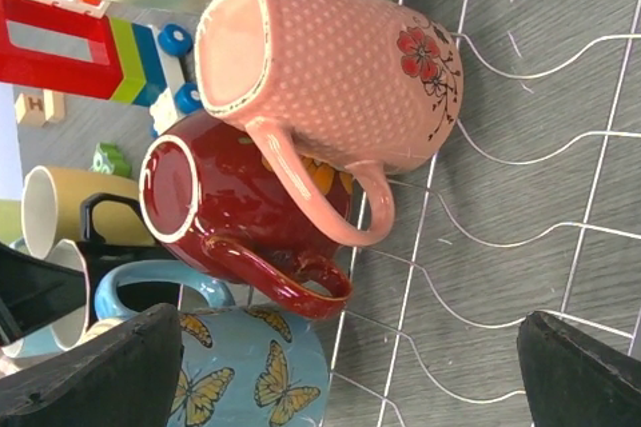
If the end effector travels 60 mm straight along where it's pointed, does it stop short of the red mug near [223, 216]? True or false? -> true
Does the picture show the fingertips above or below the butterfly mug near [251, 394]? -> above
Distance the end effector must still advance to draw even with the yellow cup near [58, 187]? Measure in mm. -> 263 mm
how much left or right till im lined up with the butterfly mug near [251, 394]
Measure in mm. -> 52 mm left
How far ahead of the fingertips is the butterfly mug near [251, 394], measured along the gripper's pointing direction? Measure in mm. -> 51 mm
